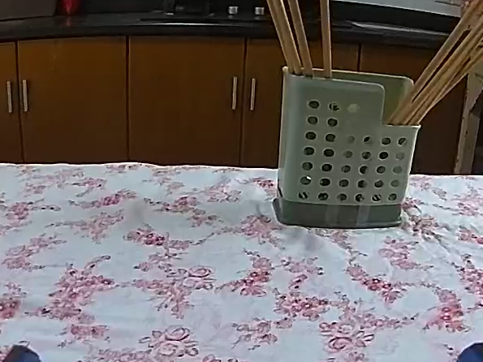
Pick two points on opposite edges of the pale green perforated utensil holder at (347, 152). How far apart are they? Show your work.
Actual size: about 13.1 cm
Edge pixels: (279, 145), (412, 153)
Size in the image = sqrt((412 - 279)^2 + (153 - 145)^2) = 133 px
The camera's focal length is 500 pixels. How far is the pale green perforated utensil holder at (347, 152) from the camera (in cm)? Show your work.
Depth = focal length * actual size / size in the image = 500 * 13.1 / 133 = 49.2 cm
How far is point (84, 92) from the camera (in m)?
1.55
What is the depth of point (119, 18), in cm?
169.7
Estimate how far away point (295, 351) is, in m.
0.31
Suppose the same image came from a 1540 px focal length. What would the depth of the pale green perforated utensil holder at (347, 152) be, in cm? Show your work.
Depth = focal length * actual size / size in the image = 1540 * 13.1 / 133 = 151.7 cm
